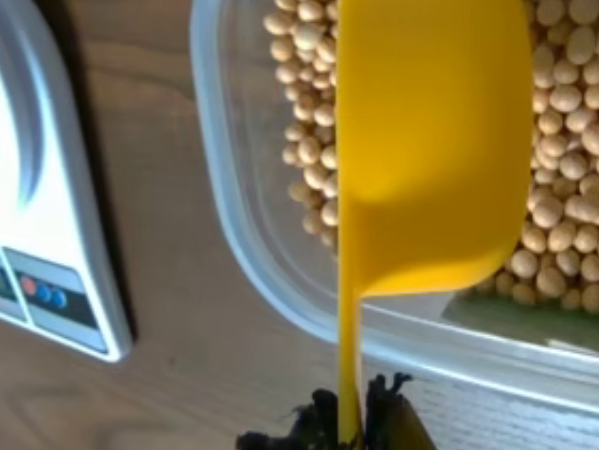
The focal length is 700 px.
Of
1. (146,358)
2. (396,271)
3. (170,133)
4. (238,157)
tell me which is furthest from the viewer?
(146,358)

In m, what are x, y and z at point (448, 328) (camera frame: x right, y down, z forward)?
(0.038, 0.026, 0.177)

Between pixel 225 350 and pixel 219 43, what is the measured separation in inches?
7.73

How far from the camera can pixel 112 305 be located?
0.365 m

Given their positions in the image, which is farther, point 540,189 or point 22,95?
point 22,95

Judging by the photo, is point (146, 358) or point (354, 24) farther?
point (146, 358)

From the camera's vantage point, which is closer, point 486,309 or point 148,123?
point 486,309

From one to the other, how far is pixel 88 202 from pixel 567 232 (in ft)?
0.803

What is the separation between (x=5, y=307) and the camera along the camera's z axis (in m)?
0.429

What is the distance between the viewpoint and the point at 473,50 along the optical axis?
4.32 inches

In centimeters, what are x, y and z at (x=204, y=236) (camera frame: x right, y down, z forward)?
(-4.3, 0.5, 32.0)

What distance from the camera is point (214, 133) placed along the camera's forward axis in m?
0.188

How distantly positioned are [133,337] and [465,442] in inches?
7.62

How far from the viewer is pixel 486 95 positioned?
0.109 metres

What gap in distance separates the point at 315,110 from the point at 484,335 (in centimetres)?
7.5

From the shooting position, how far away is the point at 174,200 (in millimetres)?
323

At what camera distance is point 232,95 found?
0.186 m

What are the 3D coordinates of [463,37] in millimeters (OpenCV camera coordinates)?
(26, -30, 110)

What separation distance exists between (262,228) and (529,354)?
0.262ft

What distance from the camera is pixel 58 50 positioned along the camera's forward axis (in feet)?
1.087

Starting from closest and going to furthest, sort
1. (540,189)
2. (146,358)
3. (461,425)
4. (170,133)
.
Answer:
1. (540,189)
2. (461,425)
3. (170,133)
4. (146,358)

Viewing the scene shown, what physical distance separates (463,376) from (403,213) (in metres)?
0.078

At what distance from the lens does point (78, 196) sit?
1.104 feet
